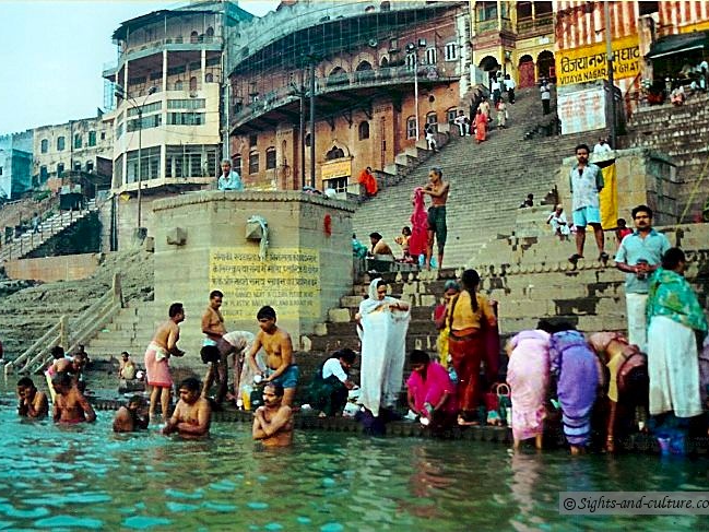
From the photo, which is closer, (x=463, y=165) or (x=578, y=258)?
(x=578, y=258)

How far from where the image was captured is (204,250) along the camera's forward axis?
11.5 meters

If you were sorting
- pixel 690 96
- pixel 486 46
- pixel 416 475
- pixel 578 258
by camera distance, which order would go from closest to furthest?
pixel 416 475, pixel 578 258, pixel 690 96, pixel 486 46

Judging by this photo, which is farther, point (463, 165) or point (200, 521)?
point (463, 165)

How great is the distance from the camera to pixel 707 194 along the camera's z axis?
15.4 m

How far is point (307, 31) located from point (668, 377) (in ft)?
138

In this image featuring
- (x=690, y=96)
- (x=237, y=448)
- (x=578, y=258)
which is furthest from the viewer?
(x=690, y=96)

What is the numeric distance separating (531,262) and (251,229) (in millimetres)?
4095

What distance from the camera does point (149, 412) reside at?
9.12 m

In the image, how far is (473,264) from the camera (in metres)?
11.9

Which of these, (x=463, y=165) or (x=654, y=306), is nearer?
(x=654, y=306)

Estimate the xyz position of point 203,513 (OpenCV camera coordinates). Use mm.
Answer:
(-853, 1403, 4419)

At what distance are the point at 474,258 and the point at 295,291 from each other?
3.02 meters

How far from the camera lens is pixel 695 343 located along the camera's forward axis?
5.95 m

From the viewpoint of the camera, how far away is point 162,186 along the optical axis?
4938cm

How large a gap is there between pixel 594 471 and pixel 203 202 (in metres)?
7.62

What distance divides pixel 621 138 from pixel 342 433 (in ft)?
51.8

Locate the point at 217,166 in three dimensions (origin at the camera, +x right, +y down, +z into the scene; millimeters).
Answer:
(-8826, -6425, 50475)

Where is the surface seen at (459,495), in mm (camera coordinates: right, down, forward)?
(658, 1440, 4902)

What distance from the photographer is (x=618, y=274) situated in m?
9.43

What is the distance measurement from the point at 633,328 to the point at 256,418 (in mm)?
3465

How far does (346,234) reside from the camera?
12734 mm

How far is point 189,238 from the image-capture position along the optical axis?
38.4 ft
